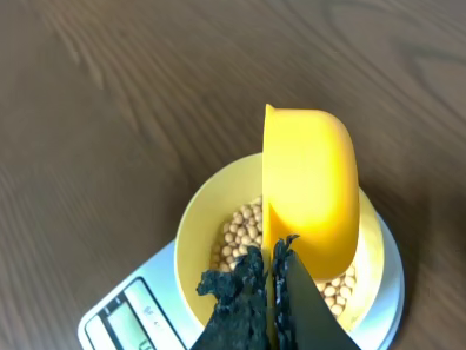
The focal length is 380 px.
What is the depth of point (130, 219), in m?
0.331
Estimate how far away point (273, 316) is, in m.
0.071
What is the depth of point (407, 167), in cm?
31.7
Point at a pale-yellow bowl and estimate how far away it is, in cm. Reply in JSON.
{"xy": [231, 187], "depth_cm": 25.6}
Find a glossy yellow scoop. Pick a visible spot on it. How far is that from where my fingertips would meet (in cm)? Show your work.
Where the fingertips would meet: at (256, 289), depth ≈ 9.5 cm
Glossy yellow scoop: at (310, 173), depth ≈ 12.4 cm
Forward = object depth − fingertip depth = 12.4 − 9.5 = 2.9 cm
Right of the fingertips ≈ 1.7 cm
Down from the fingertips ≈ -2.7 cm
Total distance = √(forward² + right² + down²) = √(2.9² + 1.7² + (-2.7)²) = 4.3 cm
